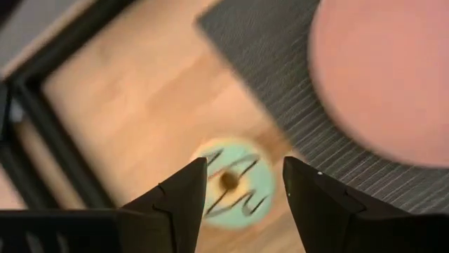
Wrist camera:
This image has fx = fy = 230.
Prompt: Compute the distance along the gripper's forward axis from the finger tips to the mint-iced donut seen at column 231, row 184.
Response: roughly 0.085 m

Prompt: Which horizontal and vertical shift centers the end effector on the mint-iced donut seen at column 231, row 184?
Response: left: 0.005 m / down: 0.065 m

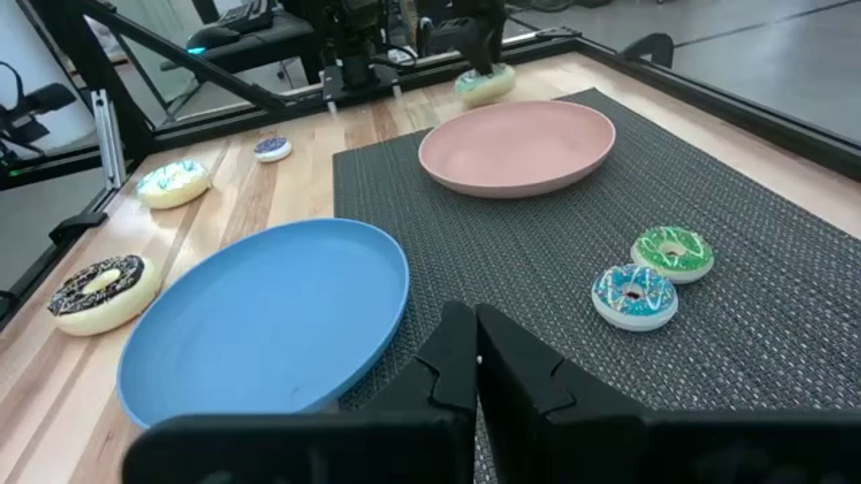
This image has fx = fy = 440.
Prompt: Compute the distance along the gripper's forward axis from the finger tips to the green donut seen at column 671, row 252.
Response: roughly 0.173 m

